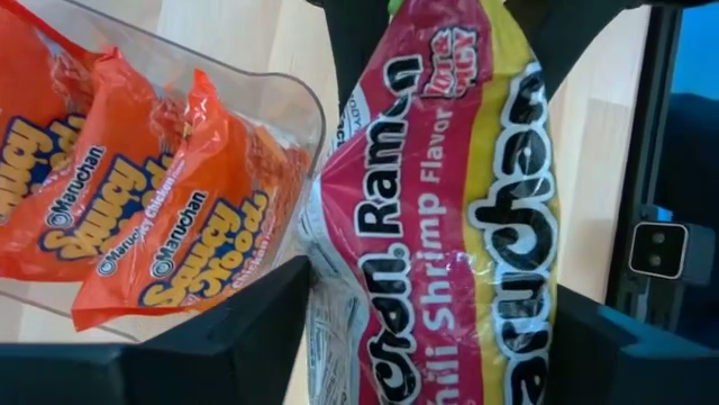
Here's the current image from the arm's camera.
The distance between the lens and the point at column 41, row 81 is 19.8 centimeters.
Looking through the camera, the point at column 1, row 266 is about 19.5 centimeters away.
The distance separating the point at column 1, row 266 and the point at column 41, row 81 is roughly 10.2 centimeters.
